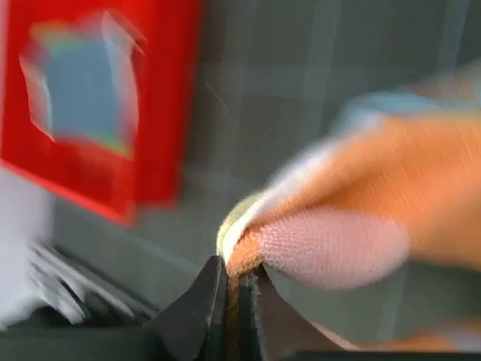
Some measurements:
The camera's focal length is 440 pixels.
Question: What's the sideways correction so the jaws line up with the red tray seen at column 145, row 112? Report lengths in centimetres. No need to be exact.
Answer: 10 centimetres to the left.

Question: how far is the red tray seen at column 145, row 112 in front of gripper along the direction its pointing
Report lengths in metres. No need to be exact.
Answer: 0.30 metres.

